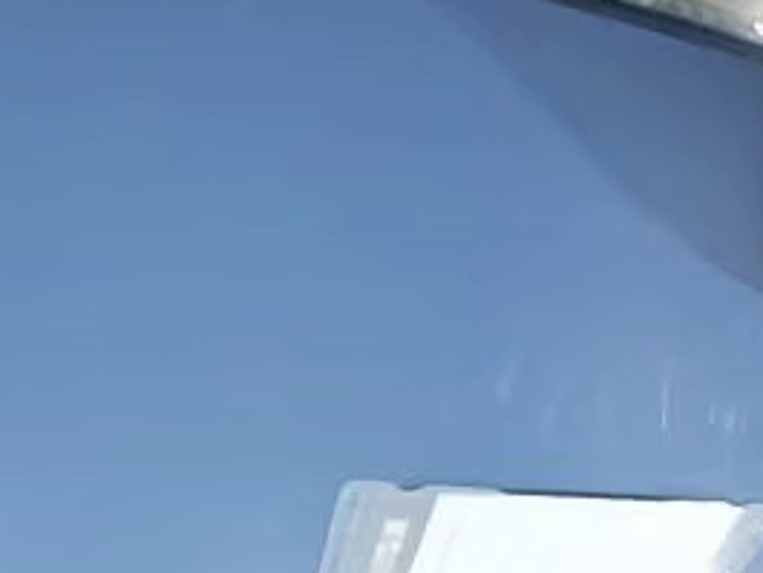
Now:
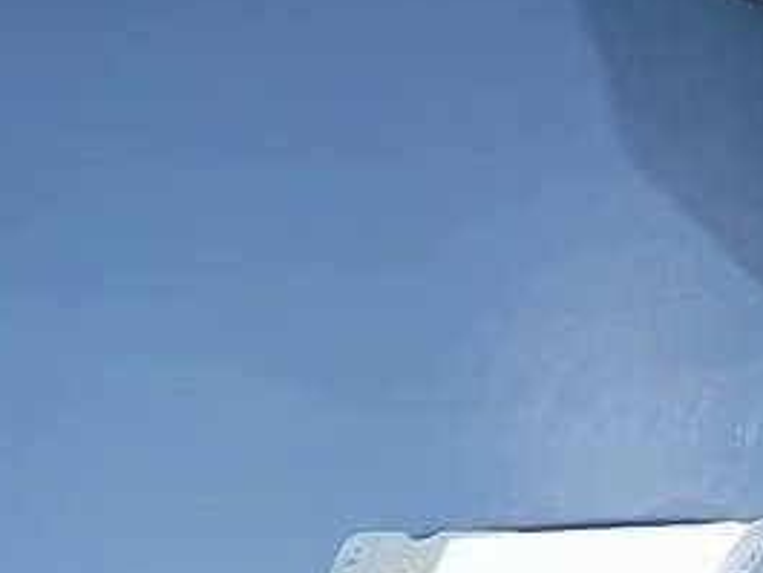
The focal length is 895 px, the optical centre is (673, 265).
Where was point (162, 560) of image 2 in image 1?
out of view
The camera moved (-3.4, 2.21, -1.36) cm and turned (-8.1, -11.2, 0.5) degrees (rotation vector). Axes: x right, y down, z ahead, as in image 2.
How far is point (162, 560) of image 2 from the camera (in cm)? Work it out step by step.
In image 1: out of view, so can't triangulate
Estimated depth ≈ 11.8 cm
